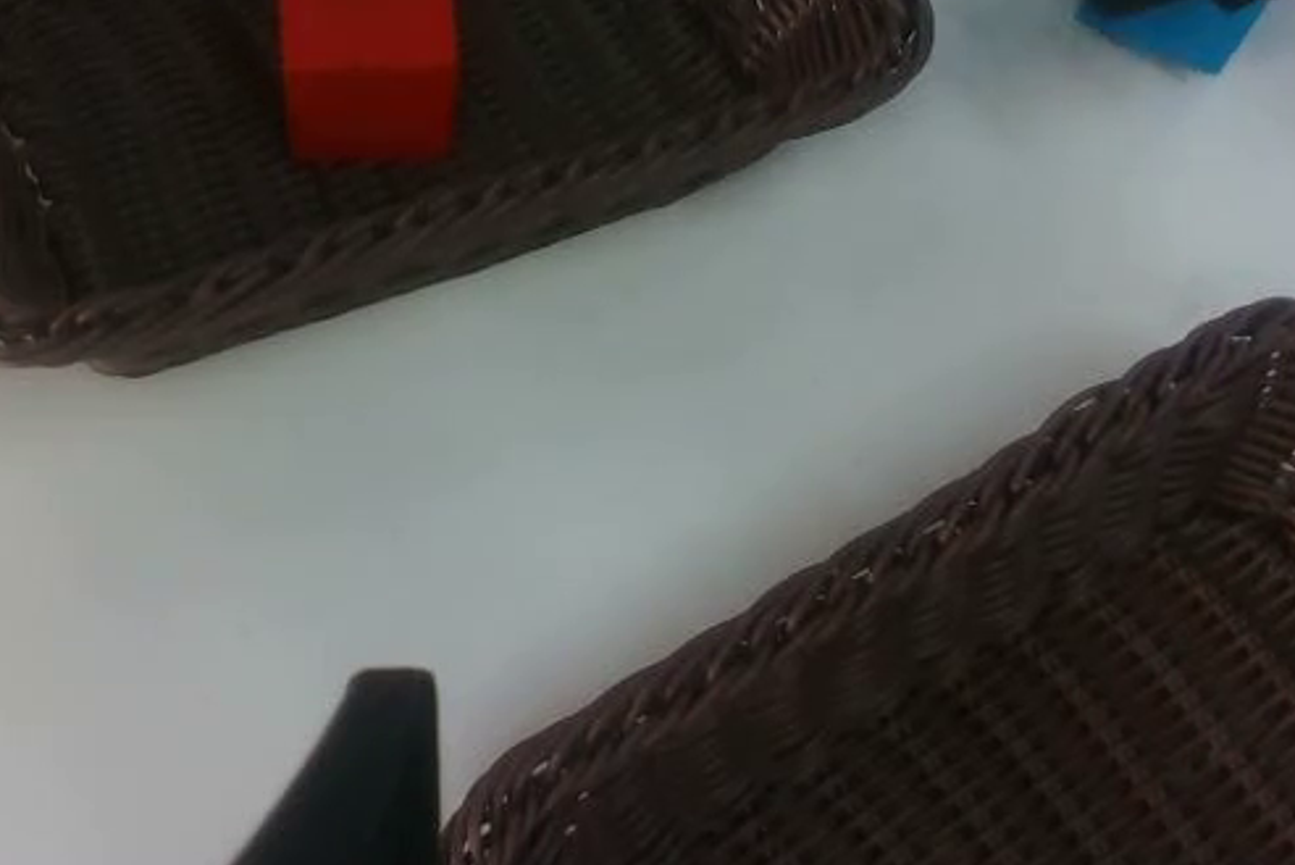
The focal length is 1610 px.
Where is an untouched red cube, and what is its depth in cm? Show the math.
Position in the image: (371, 53)
Edges: (282, 48), (455, 37)
Span in the image = √((455 - 282)² + (48 - 37)²) = 173 px
True span ≈ 4.8 cm
Depth = focal length · true span / span in the image = 1610 · 4.8 / 173 = 44.7 cm
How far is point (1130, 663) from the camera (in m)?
0.431
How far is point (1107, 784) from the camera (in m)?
0.414
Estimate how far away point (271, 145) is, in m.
0.493
